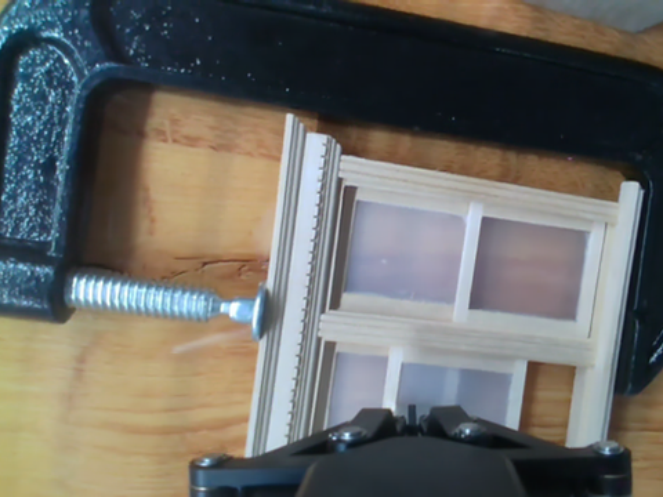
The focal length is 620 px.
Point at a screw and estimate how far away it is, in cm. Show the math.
Pixel: (160, 298)
Edge pixels: (63, 292), (264, 313)
Span in the image = √((264 - 63)² + (313 - 292)²) = 202 px
Real span ≈ 7.2 cm
Distance from the camera = focal length × real span / span in the image = 620 × 7.2 / 202 = 22.1 cm
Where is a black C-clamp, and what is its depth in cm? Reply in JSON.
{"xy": [387, 76], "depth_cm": 24.9}
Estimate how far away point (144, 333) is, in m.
0.256
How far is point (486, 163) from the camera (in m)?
0.272
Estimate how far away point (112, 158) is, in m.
0.247
